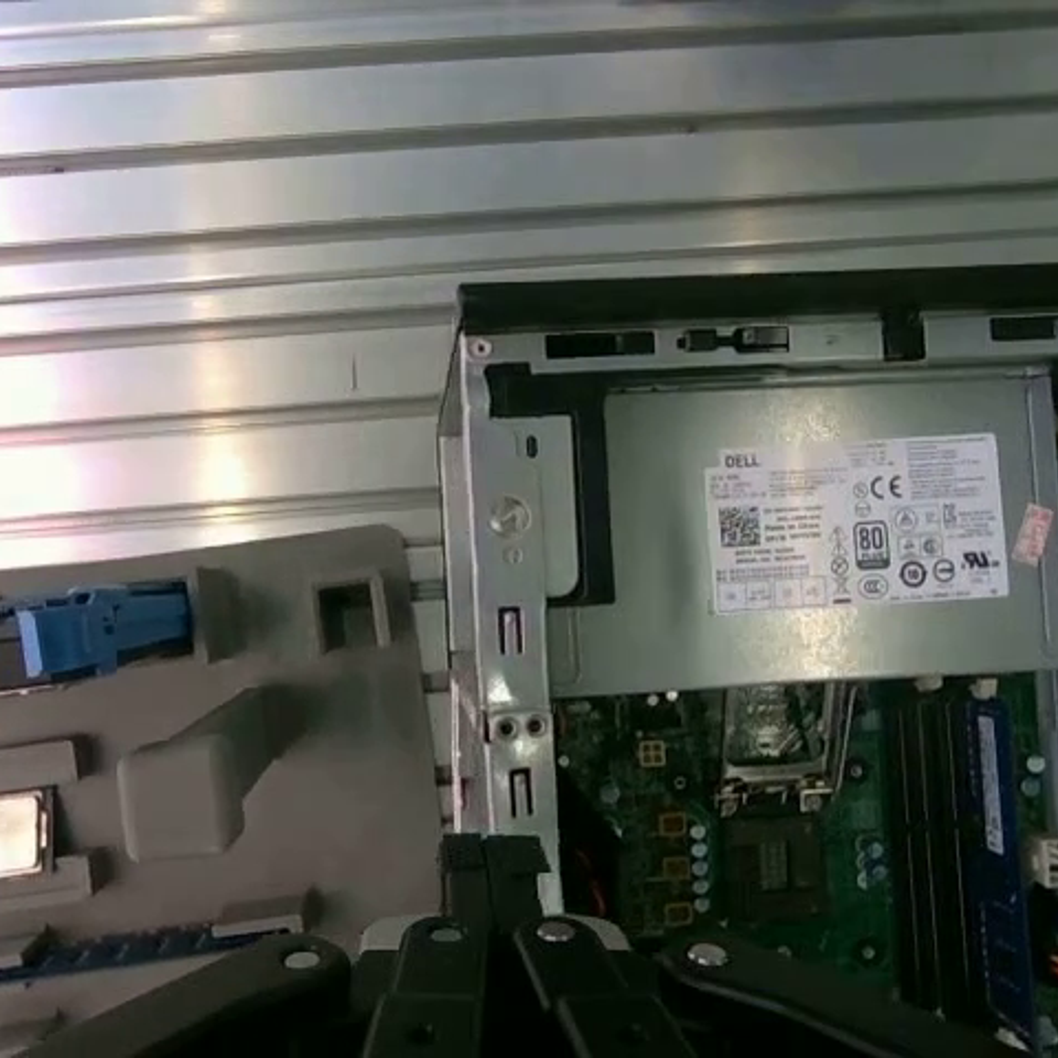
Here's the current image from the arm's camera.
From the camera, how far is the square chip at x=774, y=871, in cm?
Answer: 35.8 cm
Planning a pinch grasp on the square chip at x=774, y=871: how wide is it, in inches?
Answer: 1.6 in
